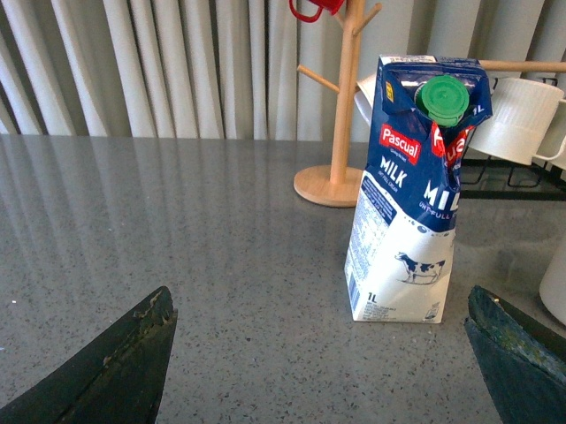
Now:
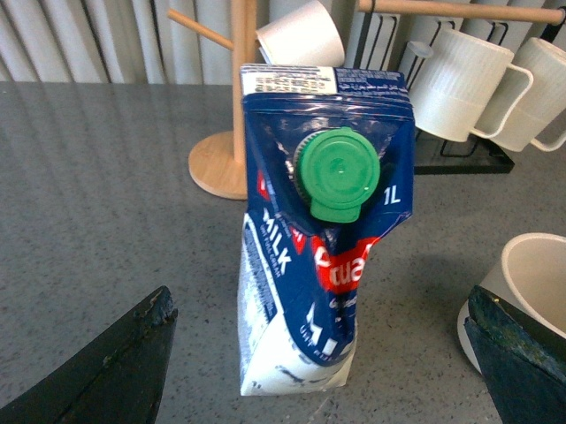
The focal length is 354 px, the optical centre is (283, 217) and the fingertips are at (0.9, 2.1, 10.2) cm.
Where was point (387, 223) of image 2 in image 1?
[477, 119]
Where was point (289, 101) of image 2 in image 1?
[411, 66]
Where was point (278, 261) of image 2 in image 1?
[395, 182]
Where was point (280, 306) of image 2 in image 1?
[399, 208]
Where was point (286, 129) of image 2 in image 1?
[409, 80]
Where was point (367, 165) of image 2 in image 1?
[461, 94]
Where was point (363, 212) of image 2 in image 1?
[460, 121]
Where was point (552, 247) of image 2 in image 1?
out of view
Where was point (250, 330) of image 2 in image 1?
[368, 249]
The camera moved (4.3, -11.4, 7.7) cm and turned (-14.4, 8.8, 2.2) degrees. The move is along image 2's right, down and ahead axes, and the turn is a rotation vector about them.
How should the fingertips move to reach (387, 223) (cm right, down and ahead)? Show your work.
In image 1: (477, 119)
Lens distortion: small
Without the rotation = (477, 119) rotated by (14.4, -8.8, -2.2) degrees = (422, 18)
Disparity in y = 18 − 223 = -205 px
Pixels from centre = 18 − 217 = -199 px
Depth = (focal length × move down − pixels from centre × move ahead) ÷ disparity = (354 × (-11.4) − (-199) × 7.7) ÷ (-205) = (-4035.6 − (-1532.3)) ÷ (-205) = -2503.3 ÷ (-205) = 12.2 cm
Right of the camera = (x − centre x) × depth ÷ focal length = (387 − 283) × 12.2 ÷ 354 = 3.6 cm
Down from the camera = (y − centre y) × depth ÷ focal length = (223 − 217) × 12.2 ÷ 354 = 0.2 cm
Offset = (right, down, depth) − fingertips = (3.6, 0.2, 12.2) − (0.9, 2.1, 10.2) = (2.7, -1.9, 2.0) cm
Would the fingertips close on that exact spot? no
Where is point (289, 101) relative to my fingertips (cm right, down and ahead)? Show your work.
In image 1: (411, 66)
Lens distortion: small
Without the rotation = (411, 66) rotated by (14.4, -8.8, -2.2) degrees = (359, -49)
Disparity in y = -49 − 101 = -150 px
Pixels from centre = -49 − 217 = -266 px
Depth = (focal length × move down − pixels from centre × move ahead) ÷ disparity = (354 × (-11.4) − (-266) × 7.7) ÷ (-150) = (-4035.6 − (-2048.2)) ÷ (-150) = -1987.4 ÷ (-150) = 13.2 cm
Right of the camera = (x − centre x) × depth ÷ focal length = (289 − 283) × 13.2 ÷ 354 = 0.2 cm
Down from the camera = (y − centre y) × depth ÷ focal length = (101 − 217) × 13.2 ÷ 354 = -4.3 cm
Offset = (right, down, depth) − fingertips = (0.2, -4.3, 13.2) − (0.9, 2.1, 10.2) = (-0.7, -6.4, 3.0) cm
Would the fingertips close on that exact spot? no
